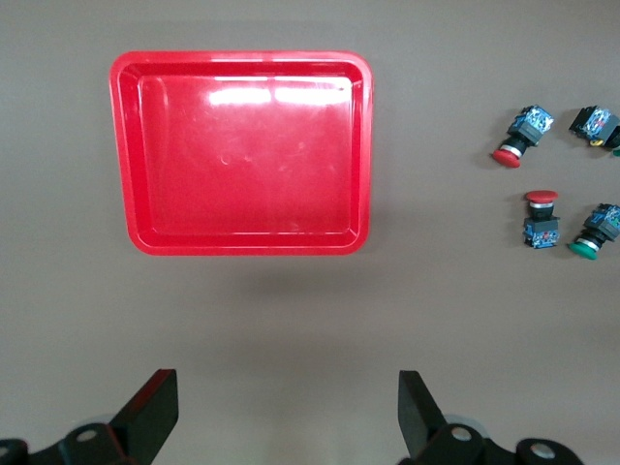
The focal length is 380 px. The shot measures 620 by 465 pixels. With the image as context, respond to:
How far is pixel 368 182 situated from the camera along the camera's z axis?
51.0 centimetres

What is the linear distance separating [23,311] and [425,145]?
2.138ft

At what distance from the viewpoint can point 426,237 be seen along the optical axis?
552mm

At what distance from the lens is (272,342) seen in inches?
23.27

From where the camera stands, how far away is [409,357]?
1.970ft

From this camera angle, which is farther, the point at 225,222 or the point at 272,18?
the point at 225,222

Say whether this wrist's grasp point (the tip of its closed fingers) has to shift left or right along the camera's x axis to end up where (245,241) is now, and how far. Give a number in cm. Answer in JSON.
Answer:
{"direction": "left", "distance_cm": 8.5}

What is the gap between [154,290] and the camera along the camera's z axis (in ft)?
1.861

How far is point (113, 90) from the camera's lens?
473 millimetres

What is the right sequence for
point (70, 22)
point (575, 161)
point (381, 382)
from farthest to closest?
point (381, 382) → point (575, 161) → point (70, 22)

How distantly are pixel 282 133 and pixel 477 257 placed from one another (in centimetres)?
33.8

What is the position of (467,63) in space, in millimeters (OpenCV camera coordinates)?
(205, -230, 494)

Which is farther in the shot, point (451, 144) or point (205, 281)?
point (205, 281)

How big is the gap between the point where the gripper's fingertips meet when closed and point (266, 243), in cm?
37.2

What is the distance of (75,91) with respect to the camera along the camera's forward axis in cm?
49.6

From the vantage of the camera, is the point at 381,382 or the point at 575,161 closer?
the point at 575,161

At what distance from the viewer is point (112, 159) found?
519 millimetres

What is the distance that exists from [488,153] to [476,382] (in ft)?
1.205

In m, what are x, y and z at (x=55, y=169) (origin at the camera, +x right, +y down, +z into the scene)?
(-0.361, -0.095, 0.522)

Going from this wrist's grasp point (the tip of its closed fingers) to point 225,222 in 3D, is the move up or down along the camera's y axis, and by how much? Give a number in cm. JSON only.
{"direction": "up", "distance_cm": 8.3}

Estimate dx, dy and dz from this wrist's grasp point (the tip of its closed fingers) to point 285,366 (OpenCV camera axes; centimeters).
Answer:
(-3.4, 14.7, 43.8)

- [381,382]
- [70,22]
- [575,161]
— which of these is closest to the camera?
[70,22]

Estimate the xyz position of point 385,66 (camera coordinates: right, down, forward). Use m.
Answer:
(0.095, -0.225, 0.493)

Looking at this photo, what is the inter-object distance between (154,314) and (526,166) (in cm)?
59.2

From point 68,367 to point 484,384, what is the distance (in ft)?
2.223

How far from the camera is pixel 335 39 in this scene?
485 millimetres

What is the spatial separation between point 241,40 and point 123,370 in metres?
0.530
